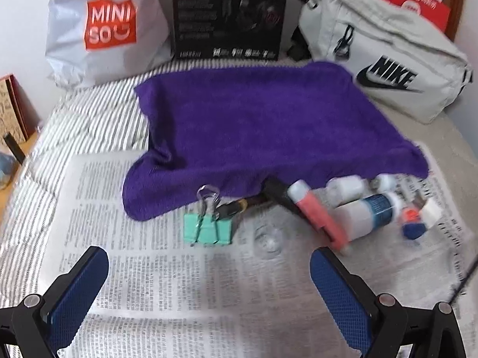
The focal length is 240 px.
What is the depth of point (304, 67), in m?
0.36
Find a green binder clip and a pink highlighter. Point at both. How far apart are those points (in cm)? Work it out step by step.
Green binder clip: pixel (201, 228), depth ~ 21.0 cm
Pink highlighter: pixel (315, 212), depth ~ 19.8 cm
Gap in the image plane ~ 10.1 cm
Depth gap = 21.0 - 19.8 = 1.2 cm
Straight-line distance = sqrt(gap in the image plane**2 + depth gap**2) = sqrt(10.1**2 + 1.2**2) = 10.2 cm
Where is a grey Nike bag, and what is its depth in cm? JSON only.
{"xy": [403, 63], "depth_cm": 29.3}
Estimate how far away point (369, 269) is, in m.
0.19
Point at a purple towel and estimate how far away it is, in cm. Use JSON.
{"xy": [228, 128], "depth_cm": 30.3}
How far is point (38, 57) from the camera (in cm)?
45.6
